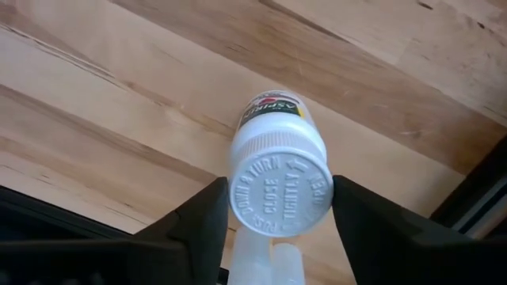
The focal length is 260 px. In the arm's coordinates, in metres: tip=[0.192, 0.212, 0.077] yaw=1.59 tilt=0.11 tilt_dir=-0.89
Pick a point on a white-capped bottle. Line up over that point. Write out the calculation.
White-capped bottle: pixel (279, 186)
Where the gripper would land: (283, 186)
Error right in the picture ≈ -0.002 m
Error up in the picture ≈ 0.006 m
Picture right, in the arm's axes = (cos(yaw), sin(yaw)) = (cos(1.59), sin(1.59)) = (-0.019, 1.000)
Picture up, in the arm's axes = (-sin(yaw), cos(yaw)) = (-1.000, -0.019)
Move = error right × picture right + error up × picture up = -0.002 × (-0.019, 1.000) + 0.006 × (-1.000, -0.019) = (-0.006, -0.002) m
Target = tip + move = (0.192, 0.212) + (-0.006, -0.002) = (0.186, 0.210) m
Length of the move = √((-0.006)² + (-0.002)²) = 0.006 m
Already lined up (within 0.02 m)? 0.006 < 0.02, so yes
